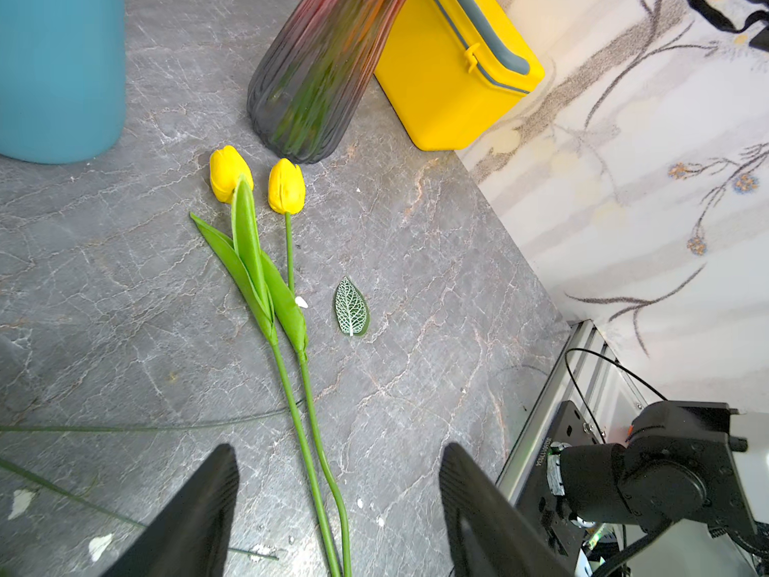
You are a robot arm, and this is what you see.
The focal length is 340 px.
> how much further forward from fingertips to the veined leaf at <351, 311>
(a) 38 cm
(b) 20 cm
(b)
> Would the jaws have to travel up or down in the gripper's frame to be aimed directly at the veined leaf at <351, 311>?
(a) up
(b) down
(b)
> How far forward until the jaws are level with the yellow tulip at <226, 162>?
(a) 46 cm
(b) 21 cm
(b)
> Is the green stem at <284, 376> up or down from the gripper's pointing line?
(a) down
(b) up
(a)
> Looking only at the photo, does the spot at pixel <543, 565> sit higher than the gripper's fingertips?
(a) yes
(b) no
(b)
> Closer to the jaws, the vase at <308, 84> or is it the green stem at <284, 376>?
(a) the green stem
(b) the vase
(a)
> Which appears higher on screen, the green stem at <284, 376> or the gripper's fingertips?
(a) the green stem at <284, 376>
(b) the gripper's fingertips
(a)
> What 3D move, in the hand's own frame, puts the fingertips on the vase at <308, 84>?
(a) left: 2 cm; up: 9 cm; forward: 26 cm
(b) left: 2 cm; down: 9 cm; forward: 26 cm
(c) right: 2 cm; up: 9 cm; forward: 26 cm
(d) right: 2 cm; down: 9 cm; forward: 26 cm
(a)
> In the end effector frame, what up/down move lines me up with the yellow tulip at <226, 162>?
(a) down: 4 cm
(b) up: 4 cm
(b)
